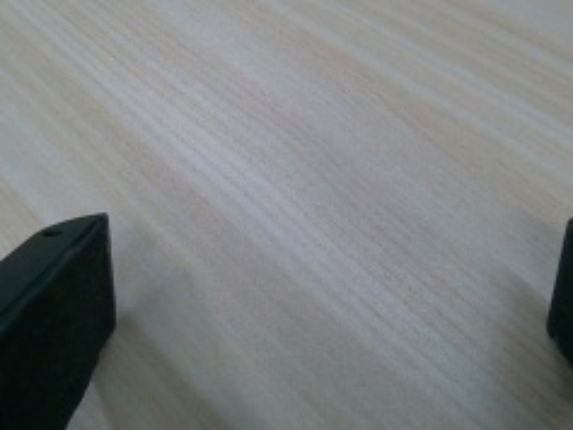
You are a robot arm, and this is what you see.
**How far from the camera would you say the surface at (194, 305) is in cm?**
10.3

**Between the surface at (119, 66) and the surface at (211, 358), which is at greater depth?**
surface at (119, 66)

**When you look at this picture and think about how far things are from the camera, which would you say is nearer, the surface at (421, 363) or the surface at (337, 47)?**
surface at (421, 363)

